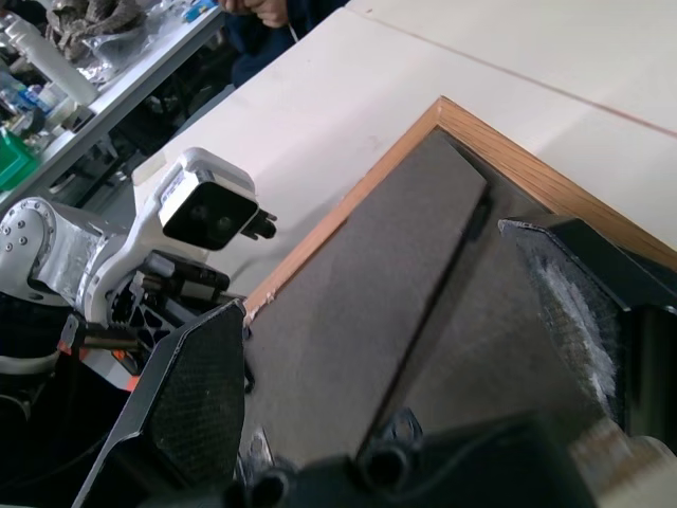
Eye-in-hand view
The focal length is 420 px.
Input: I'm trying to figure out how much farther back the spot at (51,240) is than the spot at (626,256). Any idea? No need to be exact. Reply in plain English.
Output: 7 in farther.
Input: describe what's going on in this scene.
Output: a gripper with two dark, worn fingers is held over a grey panel with a wooden border, lying on a pale table. another robot arm with a camera on it is off to the left. behind that there's a cluttered bench, and someone's hands are visible at the top.
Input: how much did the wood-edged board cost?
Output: can't tell from the photo
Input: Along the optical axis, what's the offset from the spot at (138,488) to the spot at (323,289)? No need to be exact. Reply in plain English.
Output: 6 in, approximately.
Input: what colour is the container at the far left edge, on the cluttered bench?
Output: green
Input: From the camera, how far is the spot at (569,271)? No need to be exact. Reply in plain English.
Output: The spot at (569,271) sits about 3 in away.
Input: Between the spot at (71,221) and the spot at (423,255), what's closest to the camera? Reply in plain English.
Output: Going with the spot at (423,255).
